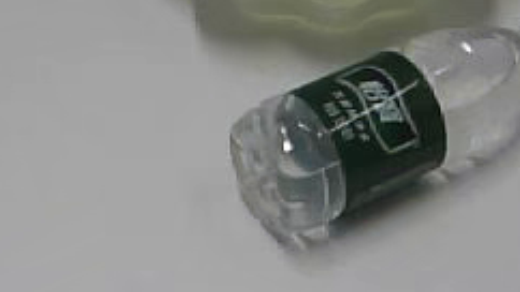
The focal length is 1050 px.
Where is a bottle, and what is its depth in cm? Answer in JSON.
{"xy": [441, 101], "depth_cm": 45.0}
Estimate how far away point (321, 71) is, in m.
0.539
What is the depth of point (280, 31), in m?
0.564
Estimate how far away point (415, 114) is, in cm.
44.4
